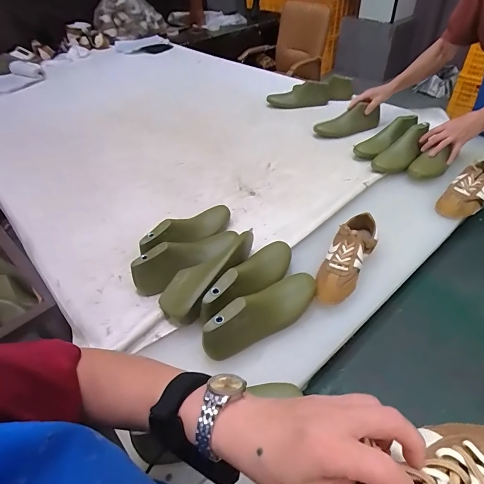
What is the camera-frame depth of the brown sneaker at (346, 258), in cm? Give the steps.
Edge pixels: (369, 212), (324, 304)
True size parallel to the image plane ≈ 21.6 cm
Size in the image = √((369 - 324)² + (304 - 212)²) = 102 px
Focal length ≈ 330 px
Depth = focal length × true size / size in the image = 330 × 21.6 / 102 = 69.9 cm
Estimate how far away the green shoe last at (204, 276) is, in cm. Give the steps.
Edge pixels: (250, 229), (172, 323)
True size parallel to the image plane ≈ 25.2 cm
Size in the image = √((250 - 172)² + (323 - 229)²) = 122 px
Depth = focal length × true size / size in the image = 330 × 25.2 / 122 = 68.2 cm
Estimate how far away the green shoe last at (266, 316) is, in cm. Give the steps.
Edge pixels: (202, 344), (315, 284)
True size parallel to the image plane ≈ 23.4 cm
Size in the image = √((315 - 202)² + (344 - 284)²) = 128 px
Depth = focal length × true size / size in the image = 330 × 23.4 / 128 = 60.3 cm
